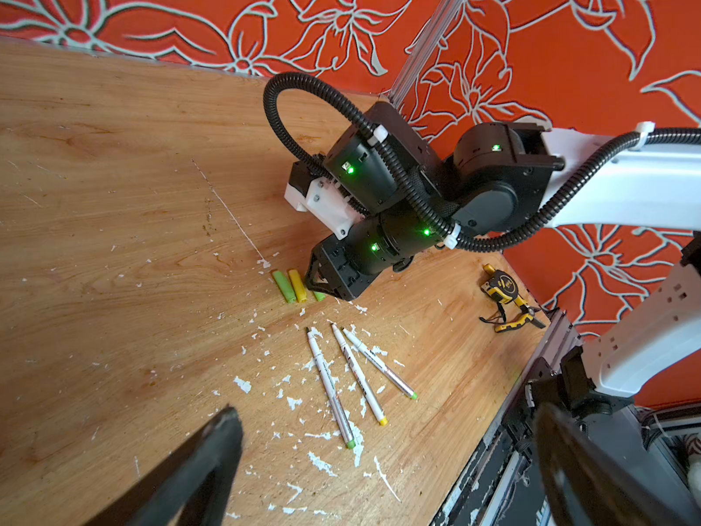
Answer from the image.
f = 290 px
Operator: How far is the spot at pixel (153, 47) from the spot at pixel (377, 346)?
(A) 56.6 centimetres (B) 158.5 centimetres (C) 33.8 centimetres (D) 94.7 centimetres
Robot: (A) 56.6 centimetres
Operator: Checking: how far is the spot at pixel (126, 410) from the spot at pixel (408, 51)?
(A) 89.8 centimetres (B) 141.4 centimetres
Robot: (A) 89.8 centimetres
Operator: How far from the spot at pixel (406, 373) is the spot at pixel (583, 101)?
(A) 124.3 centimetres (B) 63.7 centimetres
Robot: (B) 63.7 centimetres
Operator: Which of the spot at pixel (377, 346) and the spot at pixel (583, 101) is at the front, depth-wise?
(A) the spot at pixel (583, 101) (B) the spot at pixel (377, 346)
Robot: (B) the spot at pixel (377, 346)
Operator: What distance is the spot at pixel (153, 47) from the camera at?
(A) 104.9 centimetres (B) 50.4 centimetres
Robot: (B) 50.4 centimetres
